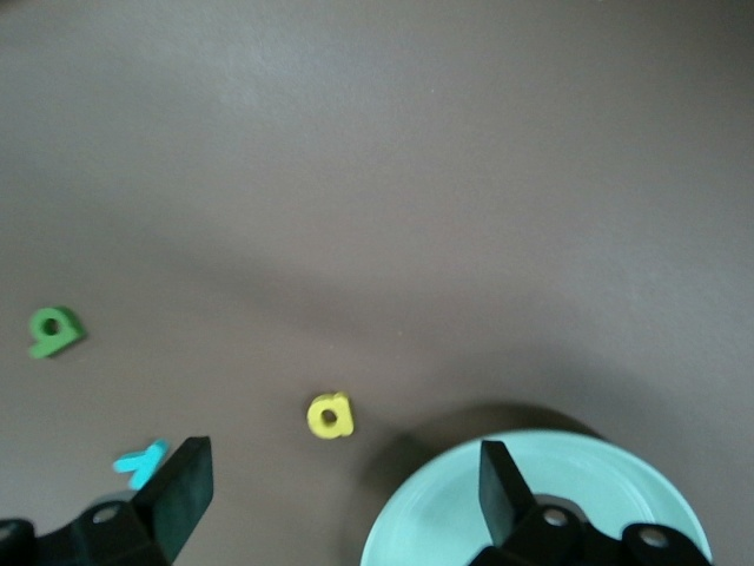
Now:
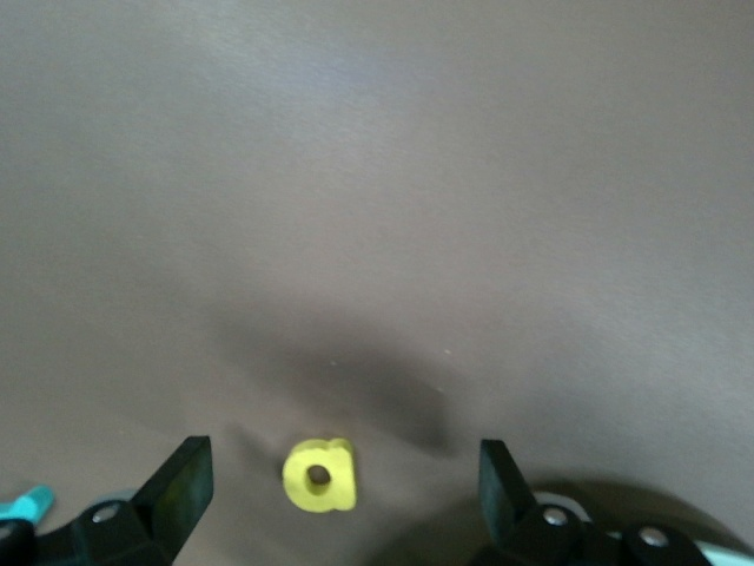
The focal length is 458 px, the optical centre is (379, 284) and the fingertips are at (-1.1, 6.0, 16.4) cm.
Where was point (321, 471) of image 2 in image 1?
[330, 413]
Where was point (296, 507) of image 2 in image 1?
[316, 436]
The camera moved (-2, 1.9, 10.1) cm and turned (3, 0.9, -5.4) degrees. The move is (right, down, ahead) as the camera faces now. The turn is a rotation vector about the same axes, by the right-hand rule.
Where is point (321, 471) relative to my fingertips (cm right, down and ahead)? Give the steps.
Match in image 1: (330, 413)
Lens distortion: small
Corrected for the turn = (330, 413) rotated by (-3, -0.9, 5.4) degrees = (309, 434)
Parallax in y = 434 - 471 = -37 px
Pixels from centre = 434 - 284 = 150 px
Depth = (focal length · move down - pixels from centre · move ahead) / parallax = (458 · 1.9 - 150 · 10.1) / (-37) = (870.2 - 1515) / (-37) = -644.8 / (-37) = 17.4 cm
Right of the camera = (x - centre x) · depth / focal length = (321 - 379) · 17.4 / 458 = -2.2 cm
Down from the camera = (y - centre y) · depth / focal length = (471 - 284) · 17.4 / 458 = 7.1 cm
From the fingertips = (right, down, depth) - fingertips = (-2.2, 7.1, 17.4) - (-1.1, 6.0, 16.4) = (-1.1, 1.1, 1.0) cm
Would closing now pinch that exact spot? maybe
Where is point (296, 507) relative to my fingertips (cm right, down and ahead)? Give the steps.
Match in image 1: (316, 436)
Lens distortion: small
Corrected for the turn = (316, 436) rotated by (-3, -0.9, 5.4) degrees = (292, 456)
Parallax in y = 456 - 507 = -51 px
Pixels from centre = 456 - 284 = 172 px
Depth = (focal length · move down - pixels from centre · move ahead) / parallax = (458 · 1.9 - 172 · 10.1) / (-51) = (870.2 - 1737.2) / (-51) = -867 / (-51) = 17.0 cm
Right of the camera = (x - centre x) · depth / focal length = (296 - 379) · 17.0 / 458 = -3.1 cm
Down from the camera = (y - centre y) · depth / focal length = (507 - 284) · 17.0 / 458 = 8.3 cm
From the fingertips = (right, down, depth) - fingertips = (-3.1, 8.3, 17.0) - (-1.1, 6.0, 16.4) = (-2.0, 2.3, 0.6) cm
Would closing now pinch that exact spot? no
